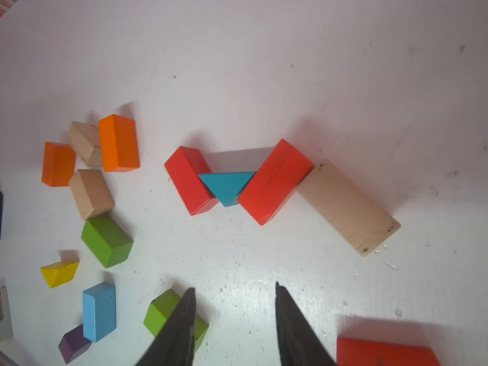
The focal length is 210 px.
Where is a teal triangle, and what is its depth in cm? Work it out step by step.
Location: (227, 187)
Endpoints: (227, 173), (228, 206)
Apparent size = sqrt((228 - 227)**2 + (206 - 173)**2) = 33 px
Physical size ~ 2.7 cm
Distance from the camera = focal length * physical size / apparent size = 210 * 2.7 / 33 = 17.2 cm
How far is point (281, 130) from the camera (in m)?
0.191
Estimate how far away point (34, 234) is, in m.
0.397
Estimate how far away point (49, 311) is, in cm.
37.5
